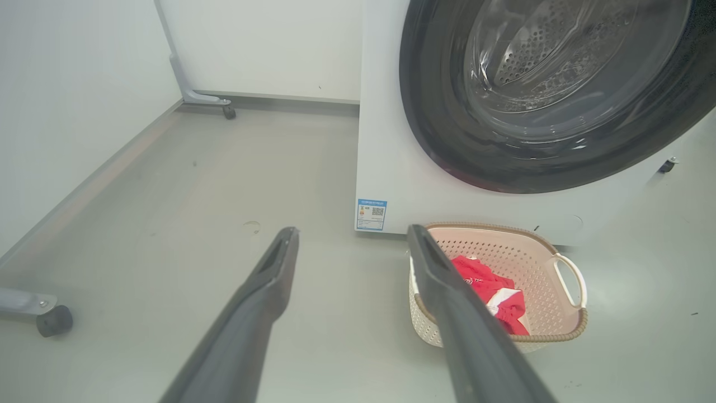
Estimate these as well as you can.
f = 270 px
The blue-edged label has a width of 6.7 centimeters.
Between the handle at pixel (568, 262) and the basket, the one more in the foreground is the handle.
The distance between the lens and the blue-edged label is 65.0 centimeters.
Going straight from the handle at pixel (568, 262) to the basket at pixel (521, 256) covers 10.7 centimeters.
